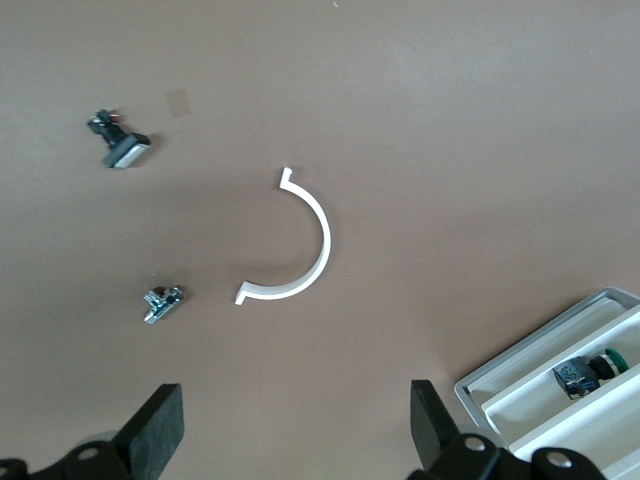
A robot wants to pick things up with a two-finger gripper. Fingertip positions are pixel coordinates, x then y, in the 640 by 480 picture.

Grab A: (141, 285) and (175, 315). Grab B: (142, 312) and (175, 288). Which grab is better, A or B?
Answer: A

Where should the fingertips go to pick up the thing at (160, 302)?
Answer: [[145, 285], [174, 313]]

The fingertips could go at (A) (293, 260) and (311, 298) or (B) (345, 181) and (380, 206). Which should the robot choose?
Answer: A

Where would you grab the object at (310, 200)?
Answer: [[309, 254], [331, 263]]

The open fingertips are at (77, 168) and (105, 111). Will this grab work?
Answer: No

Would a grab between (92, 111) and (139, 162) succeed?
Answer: Yes

